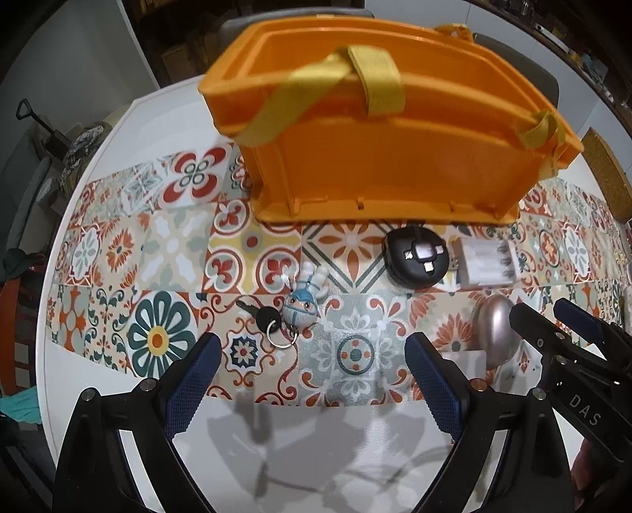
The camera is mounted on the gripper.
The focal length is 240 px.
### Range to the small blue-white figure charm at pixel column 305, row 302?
0.175 m

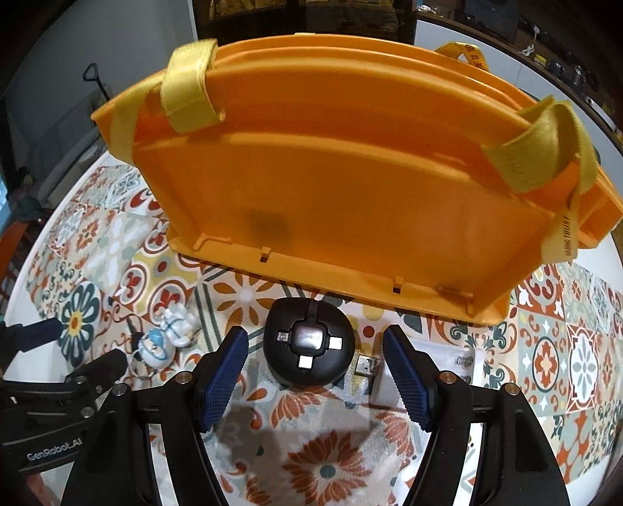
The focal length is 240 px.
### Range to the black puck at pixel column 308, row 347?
0.127 m

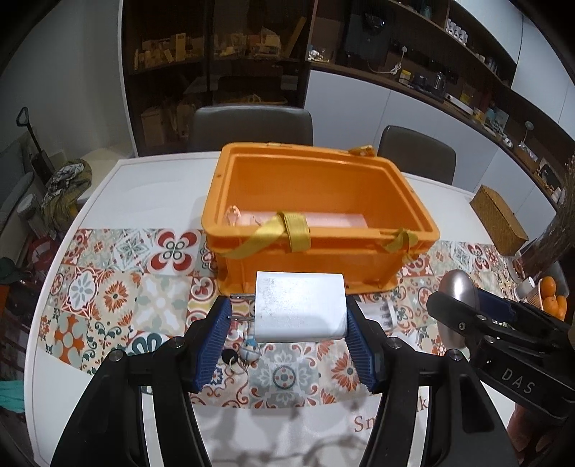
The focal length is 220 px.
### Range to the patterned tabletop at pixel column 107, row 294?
0.277 m

